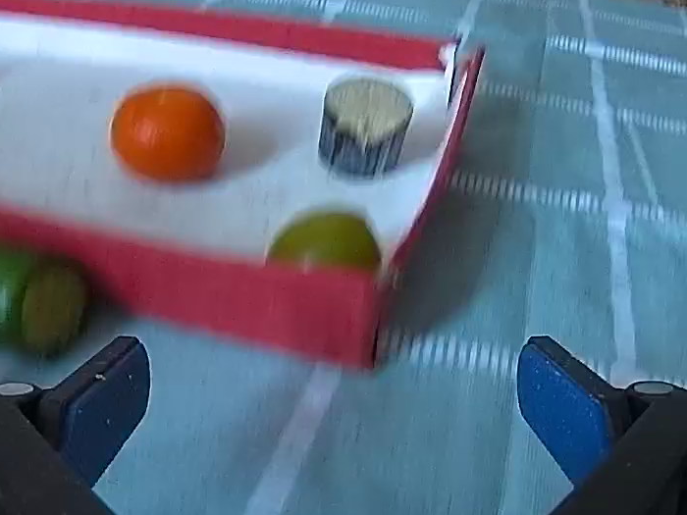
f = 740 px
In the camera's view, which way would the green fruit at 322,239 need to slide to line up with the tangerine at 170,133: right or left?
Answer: Left.
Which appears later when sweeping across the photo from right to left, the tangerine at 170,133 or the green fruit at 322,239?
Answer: The tangerine.
